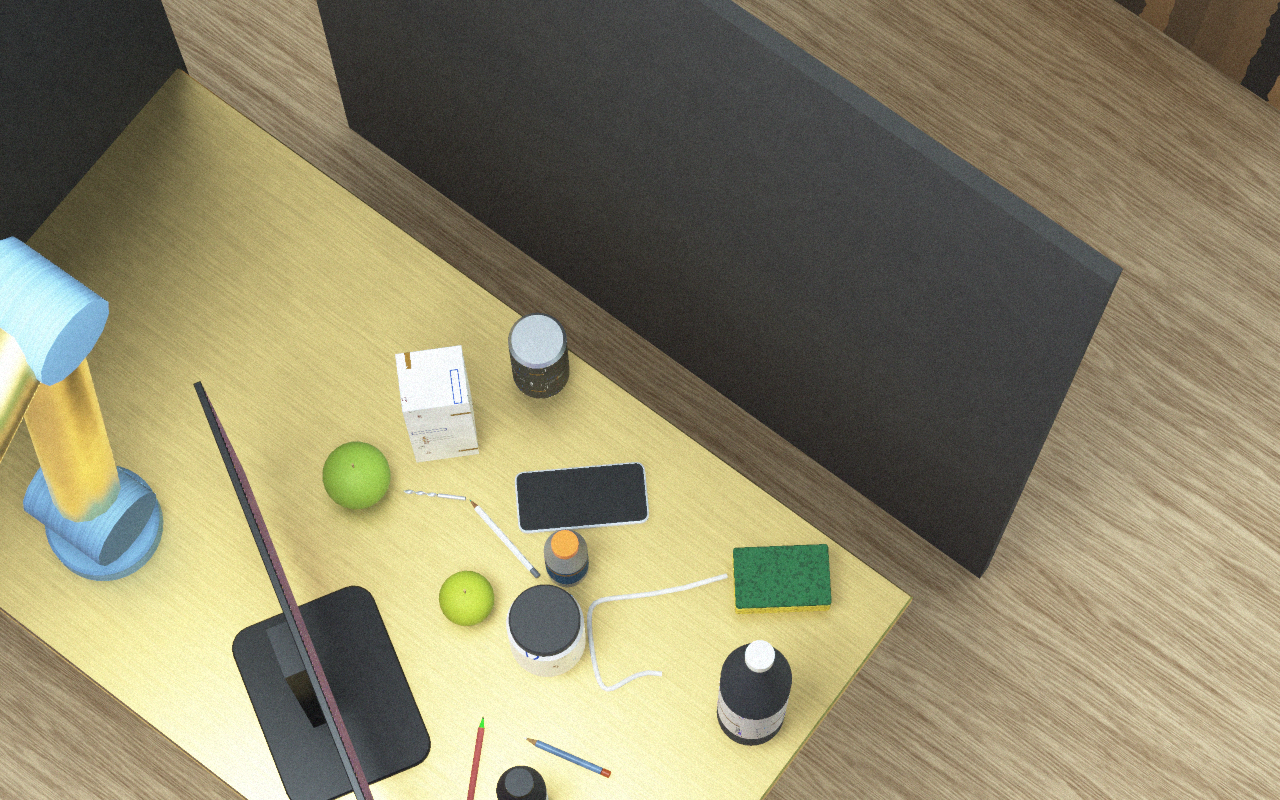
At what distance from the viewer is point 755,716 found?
3.10m

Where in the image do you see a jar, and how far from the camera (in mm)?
[546,630], 3185 mm

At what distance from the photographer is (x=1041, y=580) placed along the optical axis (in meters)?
4.01

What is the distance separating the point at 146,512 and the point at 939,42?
1.55 metres

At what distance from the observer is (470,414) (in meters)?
3.21

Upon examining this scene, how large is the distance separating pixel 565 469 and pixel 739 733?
37.4 cm

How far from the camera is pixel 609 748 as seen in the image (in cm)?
325.7

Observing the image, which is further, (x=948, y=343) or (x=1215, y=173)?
(x=1215, y=173)

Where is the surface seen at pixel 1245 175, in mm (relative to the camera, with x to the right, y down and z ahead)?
(868, -322, 4188)

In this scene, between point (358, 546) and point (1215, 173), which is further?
point (1215, 173)

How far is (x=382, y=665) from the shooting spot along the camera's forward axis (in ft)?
10.75

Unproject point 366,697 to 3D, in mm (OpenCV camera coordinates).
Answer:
(-306, 332, 3265)

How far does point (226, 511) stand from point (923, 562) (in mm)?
1103

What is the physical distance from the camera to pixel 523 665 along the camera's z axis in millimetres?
3259

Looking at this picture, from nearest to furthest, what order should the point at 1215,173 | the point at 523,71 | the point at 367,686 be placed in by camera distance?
1. the point at 367,686
2. the point at 523,71
3. the point at 1215,173

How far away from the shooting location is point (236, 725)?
128.60 inches

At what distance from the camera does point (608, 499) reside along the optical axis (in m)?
3.33

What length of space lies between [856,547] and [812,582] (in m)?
0.76
